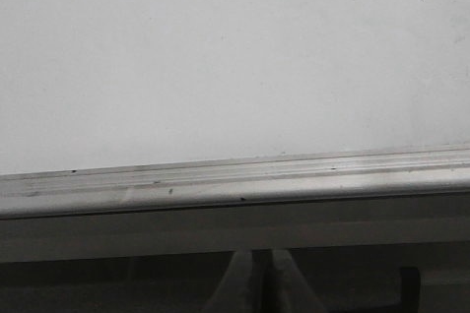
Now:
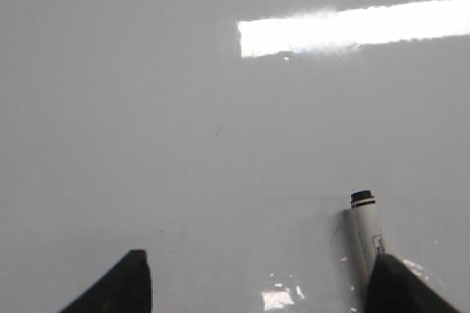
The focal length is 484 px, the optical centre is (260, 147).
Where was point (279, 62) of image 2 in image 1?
out of view
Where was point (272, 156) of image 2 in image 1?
out of view
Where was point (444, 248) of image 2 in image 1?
out of view
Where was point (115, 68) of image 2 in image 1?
out of view
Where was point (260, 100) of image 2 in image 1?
out of view
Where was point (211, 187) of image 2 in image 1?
out of view
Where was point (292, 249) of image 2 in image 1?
out of view
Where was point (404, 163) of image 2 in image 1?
out of view
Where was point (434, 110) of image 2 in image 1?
out of view
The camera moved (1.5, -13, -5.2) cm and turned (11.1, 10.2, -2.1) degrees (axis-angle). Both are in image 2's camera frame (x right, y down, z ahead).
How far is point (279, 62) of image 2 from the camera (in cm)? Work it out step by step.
Match in image 1: out of view, so can't triangulate
Estimated depth ~ 34.1 cm
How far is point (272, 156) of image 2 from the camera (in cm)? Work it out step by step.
Match in image 1: out of view, so can't triangulate
Estimated depth ~ 31.8 cm
